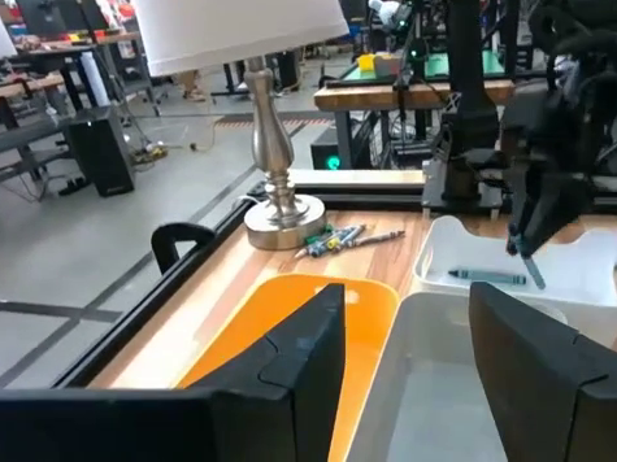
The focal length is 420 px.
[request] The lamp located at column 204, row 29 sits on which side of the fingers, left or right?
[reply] left
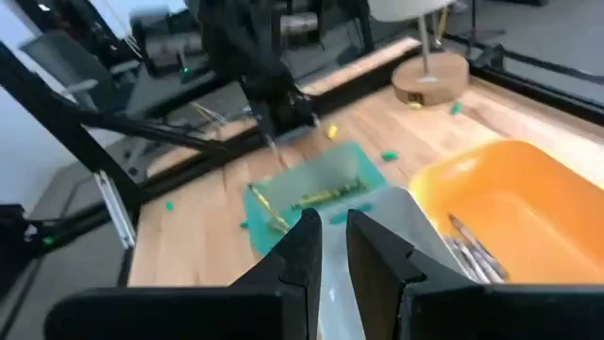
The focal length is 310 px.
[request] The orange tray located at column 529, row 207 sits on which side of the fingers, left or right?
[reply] right
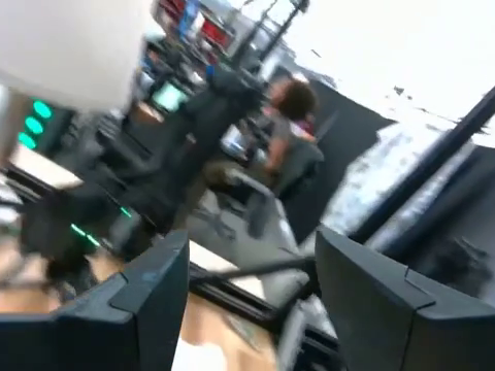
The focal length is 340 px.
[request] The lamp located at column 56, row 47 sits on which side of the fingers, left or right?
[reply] left
